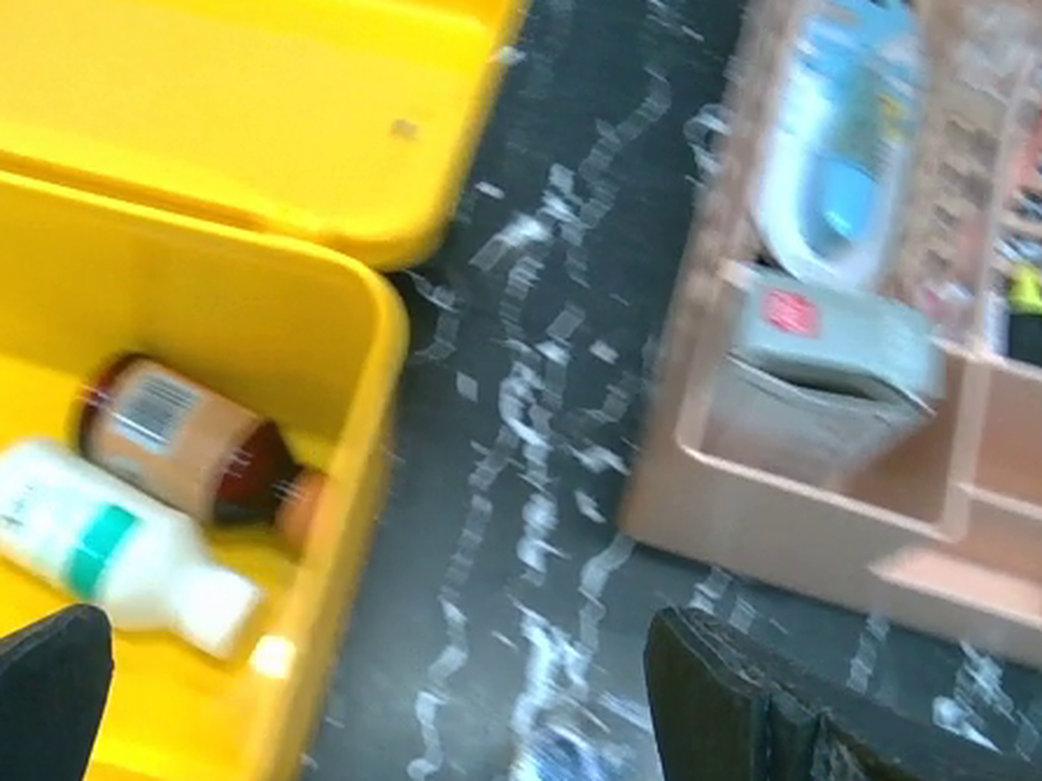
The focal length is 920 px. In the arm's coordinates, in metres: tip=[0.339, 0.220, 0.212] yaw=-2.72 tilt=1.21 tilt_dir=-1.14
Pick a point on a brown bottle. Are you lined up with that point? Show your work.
Brown bottle: at (182, 441)
Where the gripper would land if lowered vertically: (402, 737)
Gap right in the picture ≈ -0.073 m
Gap up in the picture ≈ 0.095 m
Picture right, in the arm's axes = (cos(yaw), sin(yaw)) = (cos(-2.72), sin(-2.72)) = (-0.912, -0.409)
Picture up, in the arm's axes = (-sin(yaw), cos(yaw)) = (0.409, -0.912)
Move = gap right · picture right + gap up · picture up = -0.073 · (-0.912, -0.409) + 0.095 · (0.409, -0.912) = (0.105, -0.057) m
New position = tip + move = (0.339, 0.220) + (0.105, -0.057) = (0.444, 0.163) m
Length of the move = √(0.105² + (-0.057)²) = 0.119 m
Lined up (within 0.02 m)? 0.119 ≥ 0.02, so no
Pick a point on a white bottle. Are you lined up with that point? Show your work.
White bottle: at (54, 511)
Where the gripper would land if lowered vertically: (402, 737)
Gap right in the picture ≈ -0.114 m
Gap up in the picture ≈ 0.070 m
Picture right, in the arm's axes = (cos(yaw), sin(yaw)) = (cos(-2.72), sin(-2.72)) = (-0.912, -0.409)
Picture up, in the arm's axes = (-sin(yaw), cos(yaw)) = (0.409, -0.912)
Move = gap right · picture right + gap up · picture up = -0.114 · (-0.912, -0.409) + 0.070 · (0.409, -0.912) = (0.133, -0.017) m
New position = tip + move = (0.339, 0.220) + (0.133, -0.017) = (0.472, 0.203) m
Length of the move = √(0.133² + (-0.017)²) = 0.134 m
Lined up (within 0.02 m)? 0.134 ≥ 0.02, so no
